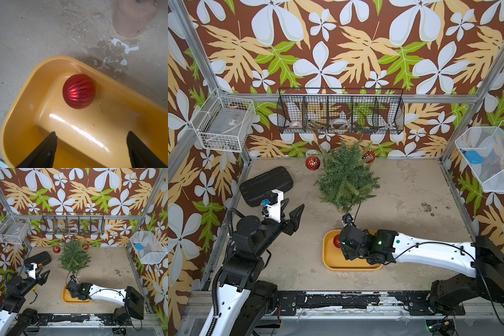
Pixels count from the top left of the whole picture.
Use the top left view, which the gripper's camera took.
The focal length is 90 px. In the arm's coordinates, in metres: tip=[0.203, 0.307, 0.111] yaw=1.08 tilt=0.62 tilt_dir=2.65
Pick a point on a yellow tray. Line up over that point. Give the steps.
Yellow tray: pixel (18, 116)
Where the gripper would land: (91, 118)
Gap right in the picture ≈ -0.112 m
Gap up in the picture ≈ 0.010 m
Picture right, in the arm's axes = (cos(yaw), sin(yaw)) = (cos(1.08), sin(1.08)) = (0.471, 0.882)
Picture up, in the arm's axes = (-sin(yaw), cos(yaw)) = (-0.882, 0.471)
Move = gap right × picture right + gap up × picture up = -0.112 × (0.471, 0.882) + 0.010 × (-0.882, 0.471) = (-0.062, -0.094) m
New position = tip + move = (0.203, 0.307) + (-0.062, -0.094) = (0.141, 0.213) m
Distance to move = √((-0.062)² + (-0.094)²) = 0.113 m
Lined up to begin with (within 0.02 m)? 0.113 ≥ 0.02, so no
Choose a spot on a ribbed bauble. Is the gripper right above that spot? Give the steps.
Ribbed bauble: pixel (78, 91)
Where the gripper would land: (91, 118)
Gap right in the picture ≈ -0.020 m
Gap up in the picture ≈ 0.046 m
Picture right, in the arm's axes = (cos(yaw), sin(yaw)) = (cos(1.08), sin(1.08)) = (0.471, 0.882)
Picture up, in the arm's axes = (-sin(yaw), cos(yaw)) = (-0.882, 0.471)
Move = gap right × picture right + gap up × picture up = -0.020 × (0.471, 0.882) + 0.046 × (-0.882, 0.471) = (-0.050, 0.004) m
New position = tip + move = (0.203, 0.307) + (-0.050, 0.004) = (0.153, 0.311) m
Distance to move = √((-0.050)² + 0.004²) = 0.050 m
Lined up (within 0.02 m)? 0.050 ≥ 0.02, so no
